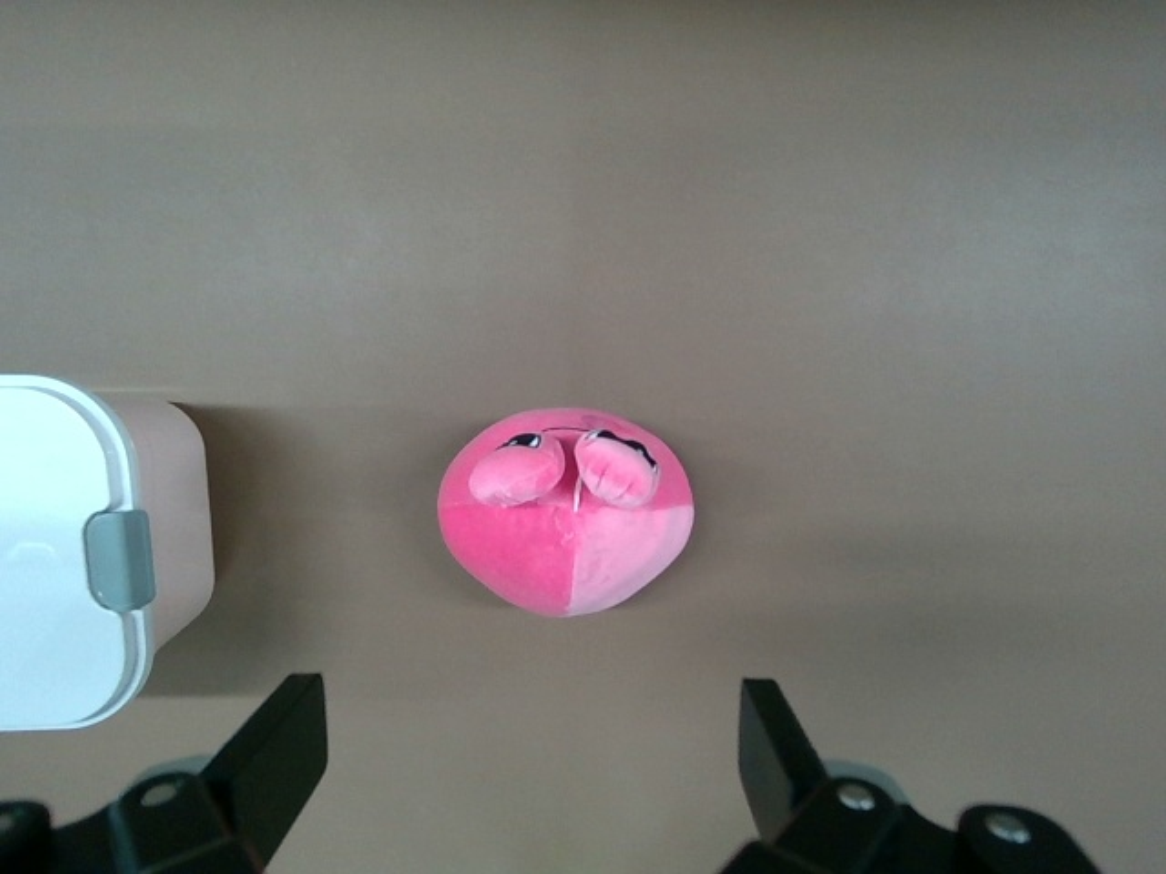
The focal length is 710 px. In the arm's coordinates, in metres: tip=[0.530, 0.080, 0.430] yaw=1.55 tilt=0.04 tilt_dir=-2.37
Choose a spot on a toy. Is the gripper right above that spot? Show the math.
Toy: at (569, 508)
Spot straight below the gripper: (579, 495)
Offset right in the image ≈ -0.007 m
Offset up in the image ≈ -0.009 m
Image right, in the arm's axes = (cos(yaw), sin(yaw)) = (cos(1.55), sin(1.55)) = (0.021, 1.000)
Image up, in the arm's axes = (-sin(yaw), cos(yaw)) = (-1.000, 0.021)
Move = offset right × image right + offset up × image up = -0.007 × (0.021, 1.000) + (-0.009) × (-1.000, 0.021) = (0.009, -0.007) m
New position = tip + move = (0.530, 0.080) + (0.009, -0.007) = (0.539, 0.073) m
Distance to move = √(0.009² + (-0.007)²) = 0.011 m
Lined up (within 0.02 m)? 0.011 < 0.02, so yes
